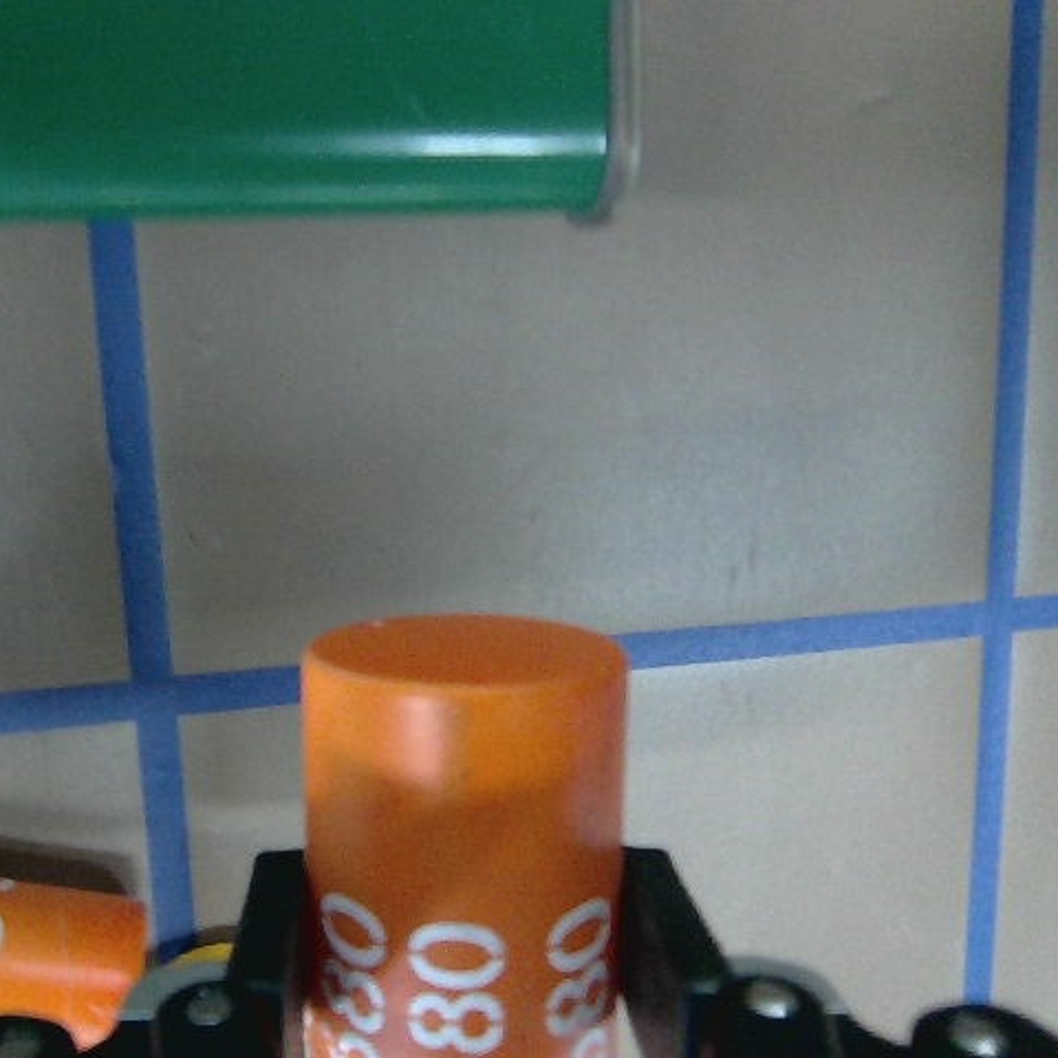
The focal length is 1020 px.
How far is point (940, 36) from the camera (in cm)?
28.7
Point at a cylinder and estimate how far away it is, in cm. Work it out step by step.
Location: (461, 732)
Edge pixels: (307, 836), (620, 836)
Apparent size = 620 - 307 = 313 px
Actual size ≈ 4.2 cm
Distance from the camera = focal length * actual size / apparent size = 1020 * 4.2 / 313 = 13.7 cm
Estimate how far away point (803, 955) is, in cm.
32.2
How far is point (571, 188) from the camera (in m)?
0.200
